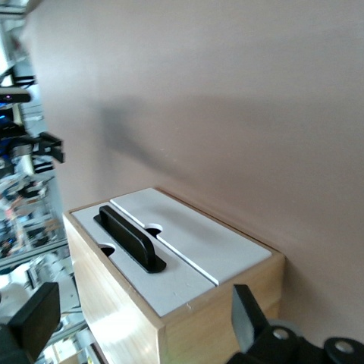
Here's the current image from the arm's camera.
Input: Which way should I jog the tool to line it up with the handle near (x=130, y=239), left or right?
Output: left
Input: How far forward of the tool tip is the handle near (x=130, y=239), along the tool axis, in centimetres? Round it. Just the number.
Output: 25
